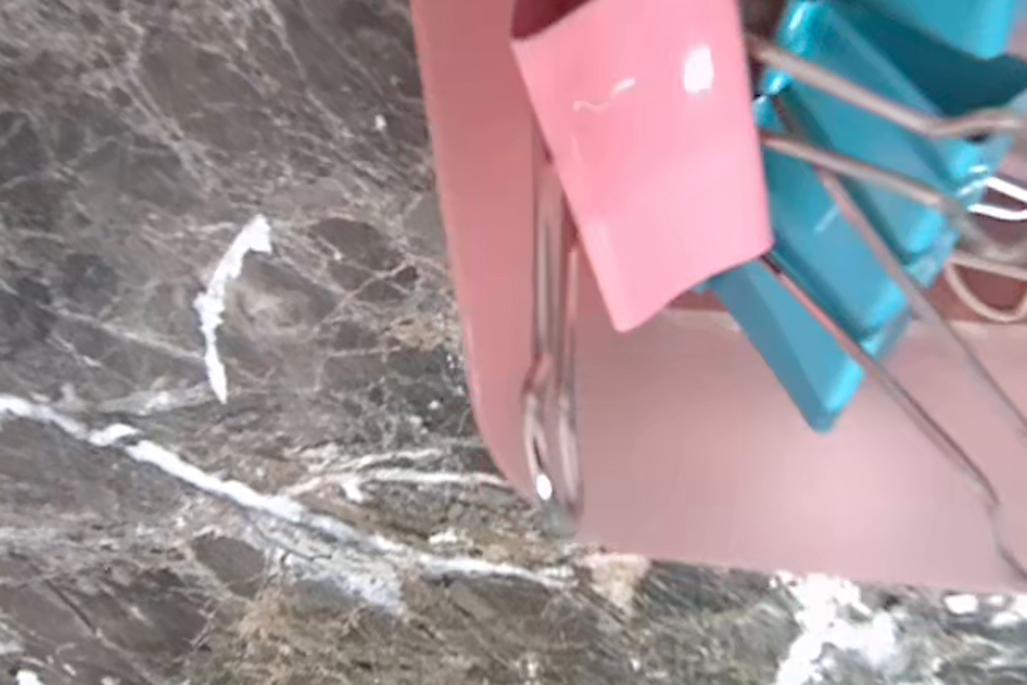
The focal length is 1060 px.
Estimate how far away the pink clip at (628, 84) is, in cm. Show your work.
Physical size ≈ 2.5 cm
Endpoints: (530, 101), (746, 65)
Size in pixels = sqrt((746 - 530)^2 + (101 - 65)^2) = 219 px
Depth = focal length * physical size / size in pixels = 1060 * 2.5 / 219 = 12.1 cm
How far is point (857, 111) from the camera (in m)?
0.132
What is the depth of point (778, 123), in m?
0.136
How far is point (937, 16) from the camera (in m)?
0.123
